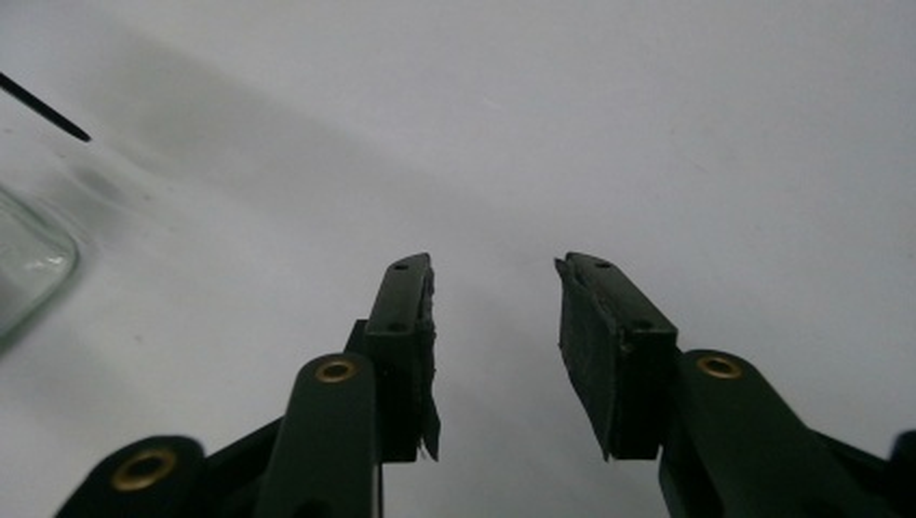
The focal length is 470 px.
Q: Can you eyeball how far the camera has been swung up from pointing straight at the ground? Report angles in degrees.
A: 28
